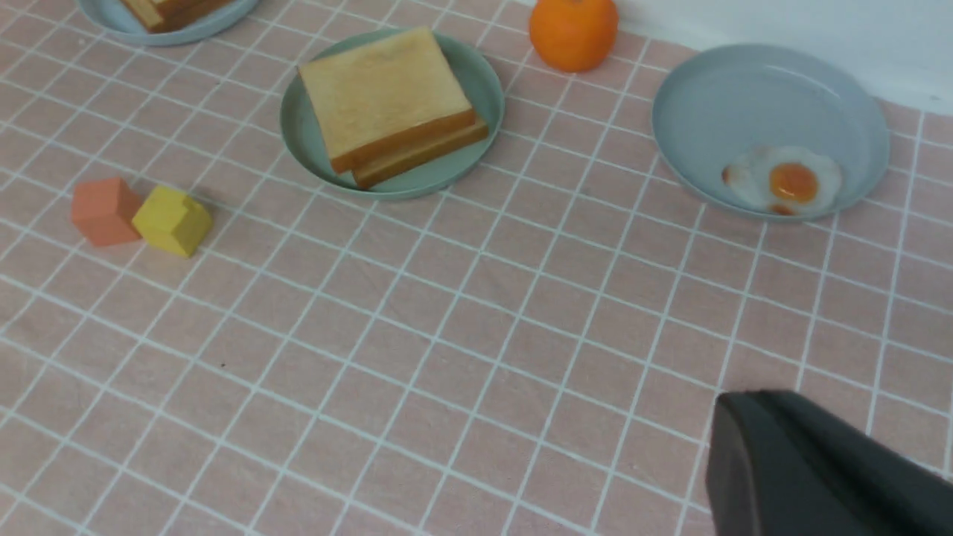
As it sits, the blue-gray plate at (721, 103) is 1.5 centimetres tall.
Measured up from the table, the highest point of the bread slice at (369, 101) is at 5.1 centimetres.
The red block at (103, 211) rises 3.7 centimetres from the table.
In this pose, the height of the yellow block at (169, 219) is 3.6 centimetres.
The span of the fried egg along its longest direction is 9.1 centimetres.
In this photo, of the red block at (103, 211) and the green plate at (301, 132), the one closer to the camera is the red block.
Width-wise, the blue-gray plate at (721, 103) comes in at 18.5 centimetres.
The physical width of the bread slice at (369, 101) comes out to 11.3 centimetres.
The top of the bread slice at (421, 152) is 2.0 centimetres above the table.
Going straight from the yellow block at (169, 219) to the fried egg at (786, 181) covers 46.5 centimetres.
